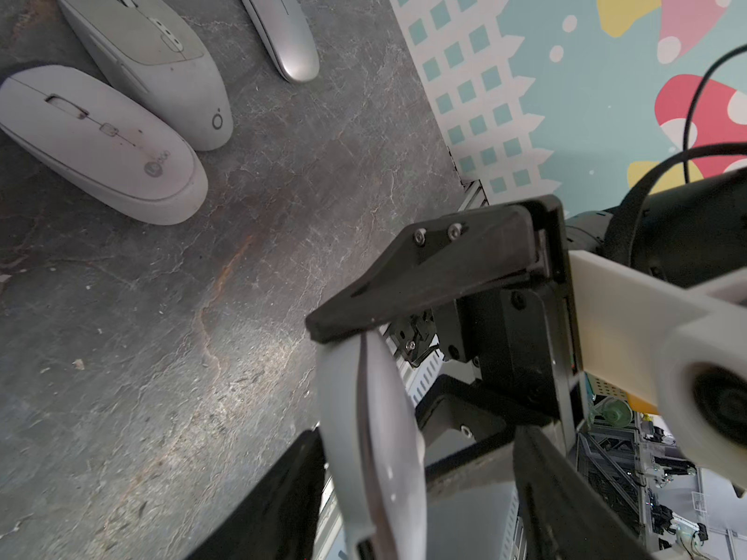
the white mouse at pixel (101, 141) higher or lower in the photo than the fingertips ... Higher.
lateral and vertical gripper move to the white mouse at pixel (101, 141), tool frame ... 0.182 metres left, then 0.069 metres up.
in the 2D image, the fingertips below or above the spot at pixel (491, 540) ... Above.
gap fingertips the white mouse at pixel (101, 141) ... 0.235 metres.
